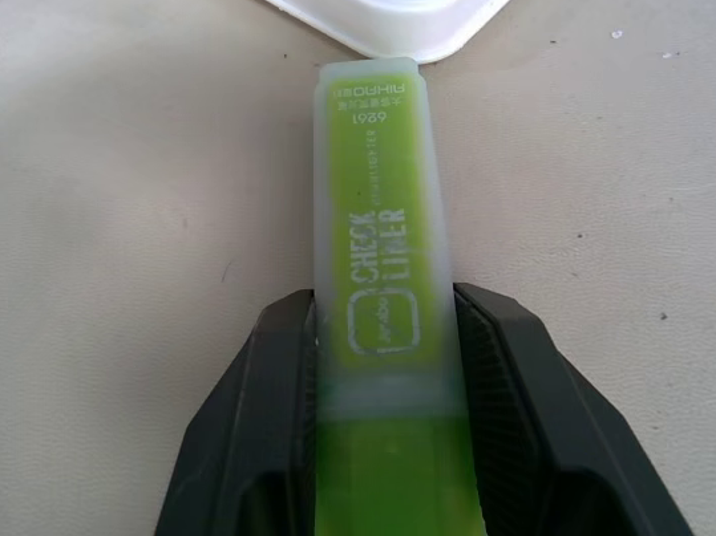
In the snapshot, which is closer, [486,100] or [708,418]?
[708,418]

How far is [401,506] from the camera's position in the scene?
0.074 metres

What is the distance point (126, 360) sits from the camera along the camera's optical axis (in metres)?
0.101

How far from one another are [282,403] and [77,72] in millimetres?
121

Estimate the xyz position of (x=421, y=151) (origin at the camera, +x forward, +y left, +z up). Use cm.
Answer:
(9.8, -1.2, 2.2)

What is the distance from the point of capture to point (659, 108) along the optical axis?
12.0 cm

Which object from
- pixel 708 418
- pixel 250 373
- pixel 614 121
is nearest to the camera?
pixel 250 373

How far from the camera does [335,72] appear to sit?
107mm

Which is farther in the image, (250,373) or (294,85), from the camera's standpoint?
(294,85)

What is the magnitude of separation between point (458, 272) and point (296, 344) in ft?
0.153

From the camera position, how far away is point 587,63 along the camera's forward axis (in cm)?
12.6

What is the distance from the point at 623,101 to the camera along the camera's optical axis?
12.1 centimetres

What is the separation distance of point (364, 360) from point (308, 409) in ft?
0.053

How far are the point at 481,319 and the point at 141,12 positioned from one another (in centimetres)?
13.1

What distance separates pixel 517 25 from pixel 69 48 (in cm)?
12.0

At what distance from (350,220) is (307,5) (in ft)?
0.222

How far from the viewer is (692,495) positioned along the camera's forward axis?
0.286 ft

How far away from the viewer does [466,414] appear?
8.0 cm

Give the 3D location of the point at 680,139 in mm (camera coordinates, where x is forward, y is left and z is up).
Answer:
(116, -71, 28)

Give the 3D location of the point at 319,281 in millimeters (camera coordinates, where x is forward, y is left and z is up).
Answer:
(89, 7, -2)

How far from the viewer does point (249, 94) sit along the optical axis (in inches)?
5.03

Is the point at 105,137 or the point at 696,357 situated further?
the point at 105,137

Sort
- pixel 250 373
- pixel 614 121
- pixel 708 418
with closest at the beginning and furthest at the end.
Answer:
pixel 250 373 → pixel 708 418 → pixel 614 121
